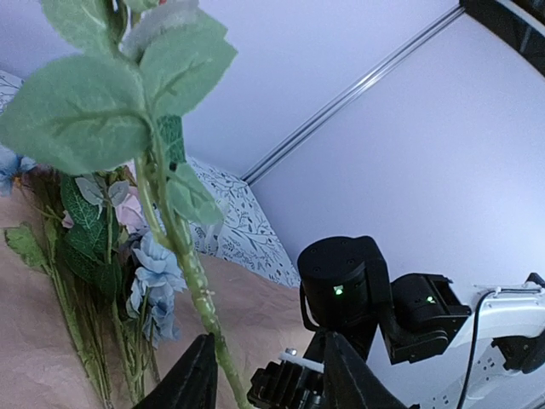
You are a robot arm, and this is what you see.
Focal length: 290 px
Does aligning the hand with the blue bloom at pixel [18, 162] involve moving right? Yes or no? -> no
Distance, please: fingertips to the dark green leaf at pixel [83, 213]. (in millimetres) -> I'd put it at 193mm.
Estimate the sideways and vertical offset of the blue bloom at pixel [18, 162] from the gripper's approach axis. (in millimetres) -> Move 221mm left and 37mm up.
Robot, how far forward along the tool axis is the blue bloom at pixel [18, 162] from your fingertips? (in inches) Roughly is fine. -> Looks like 5in.
